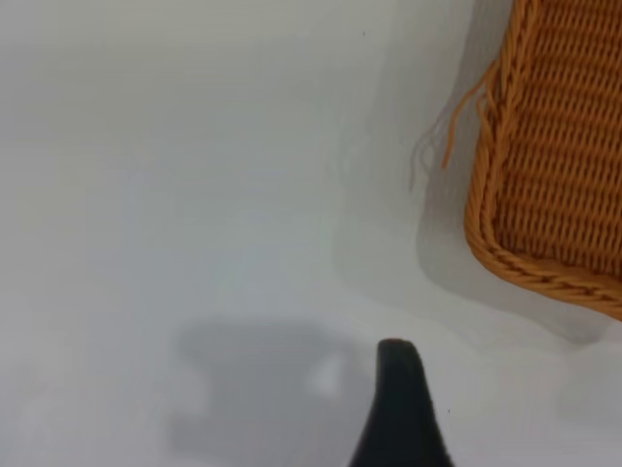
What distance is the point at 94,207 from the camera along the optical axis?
0.450 metres

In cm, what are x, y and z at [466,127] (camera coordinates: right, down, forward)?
(11.8, -8.0, 45.9)

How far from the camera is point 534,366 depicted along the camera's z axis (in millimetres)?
427

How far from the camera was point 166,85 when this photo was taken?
0.468 meters

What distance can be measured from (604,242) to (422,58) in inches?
7.54

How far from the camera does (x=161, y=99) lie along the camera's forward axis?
0.466m

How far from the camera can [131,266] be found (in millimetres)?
441

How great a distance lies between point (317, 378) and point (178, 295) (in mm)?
117

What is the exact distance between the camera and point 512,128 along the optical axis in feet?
1.399

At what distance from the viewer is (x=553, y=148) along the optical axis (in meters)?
0.423

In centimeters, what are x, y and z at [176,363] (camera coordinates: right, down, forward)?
(-9.5, 9.2, 42.8)

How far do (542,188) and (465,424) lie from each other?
17.2 cm

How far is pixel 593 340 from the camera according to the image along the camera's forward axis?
43.0 cm

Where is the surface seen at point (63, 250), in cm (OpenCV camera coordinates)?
(-18.0, 1.3, 44.4)

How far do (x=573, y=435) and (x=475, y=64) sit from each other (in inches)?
11.07

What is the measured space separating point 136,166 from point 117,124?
3.7cm

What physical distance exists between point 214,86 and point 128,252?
0.143 meters

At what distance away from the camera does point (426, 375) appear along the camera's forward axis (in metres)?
0.426
